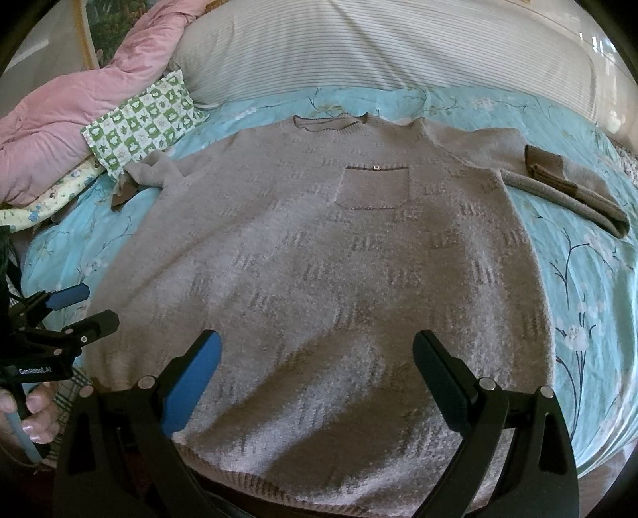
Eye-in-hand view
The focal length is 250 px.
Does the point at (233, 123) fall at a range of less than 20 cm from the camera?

Nope.

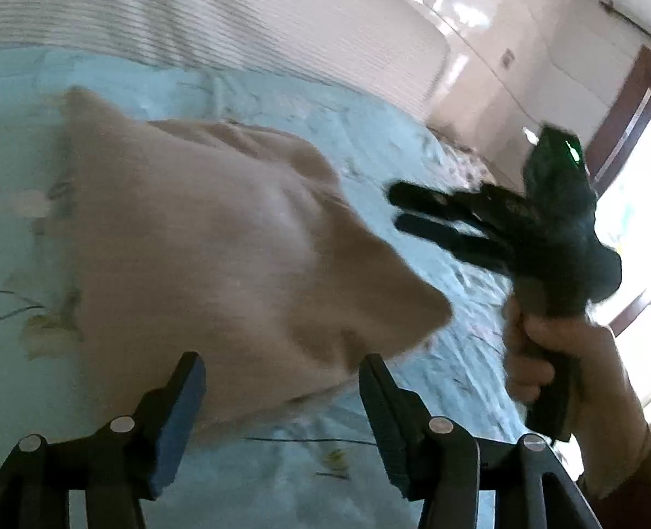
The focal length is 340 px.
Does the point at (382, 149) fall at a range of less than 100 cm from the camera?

Yep.

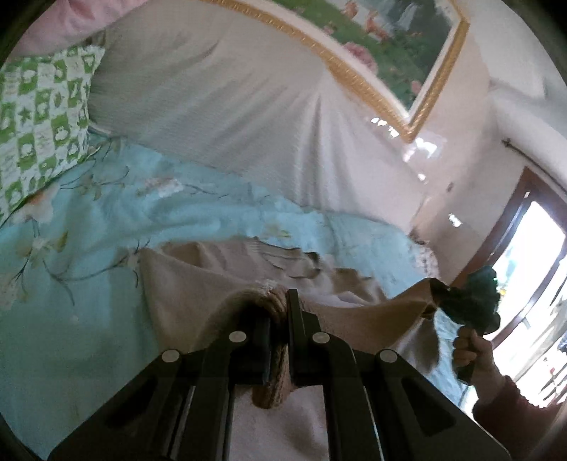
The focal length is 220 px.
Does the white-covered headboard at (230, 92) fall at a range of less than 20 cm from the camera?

Nope.

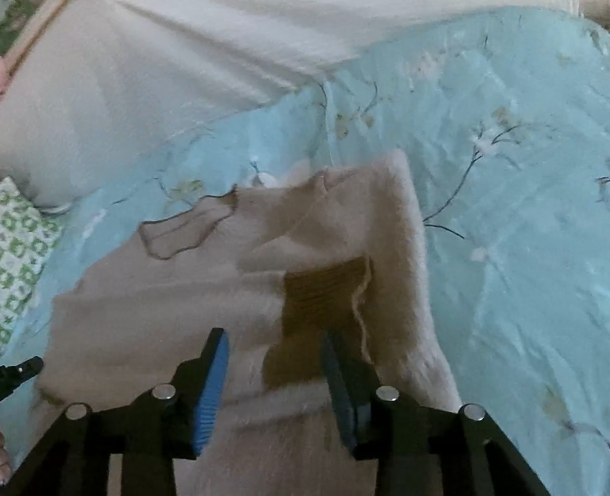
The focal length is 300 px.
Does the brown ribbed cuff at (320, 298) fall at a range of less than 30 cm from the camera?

Yep.

